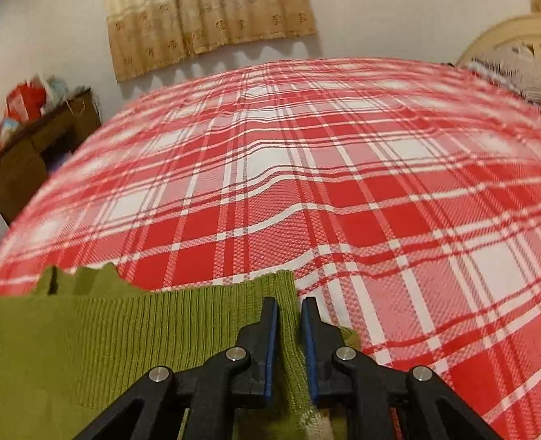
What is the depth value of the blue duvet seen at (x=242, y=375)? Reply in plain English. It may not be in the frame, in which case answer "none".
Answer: none
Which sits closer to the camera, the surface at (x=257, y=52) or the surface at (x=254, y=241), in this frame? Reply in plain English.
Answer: Weighing the surface at (x=257, y=52) against the surface at (x=254, y=241) for camera distance, the nearer is the surface at (x=254, y=241).
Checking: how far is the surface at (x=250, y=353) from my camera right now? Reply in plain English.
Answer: The z-distance from the camera to the surface at (x=250, y=353) is 74 mm.
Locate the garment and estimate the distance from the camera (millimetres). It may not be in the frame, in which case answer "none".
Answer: (x=129, y=342), 110 mm
